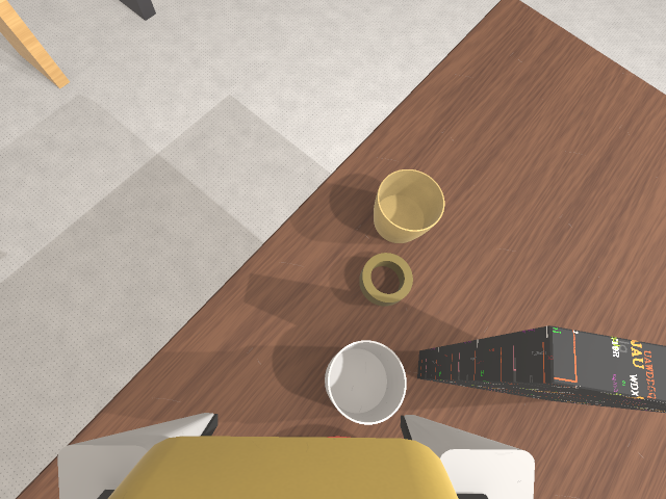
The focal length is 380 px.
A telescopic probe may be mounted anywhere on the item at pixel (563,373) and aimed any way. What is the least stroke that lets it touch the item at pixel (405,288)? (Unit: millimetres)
48
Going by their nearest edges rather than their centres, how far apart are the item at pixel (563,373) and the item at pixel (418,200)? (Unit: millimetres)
100
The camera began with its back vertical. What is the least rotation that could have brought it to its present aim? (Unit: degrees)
71
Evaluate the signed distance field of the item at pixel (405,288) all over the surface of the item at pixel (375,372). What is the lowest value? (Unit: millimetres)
42
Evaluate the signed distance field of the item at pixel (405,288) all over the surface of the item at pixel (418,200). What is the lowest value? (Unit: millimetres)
15
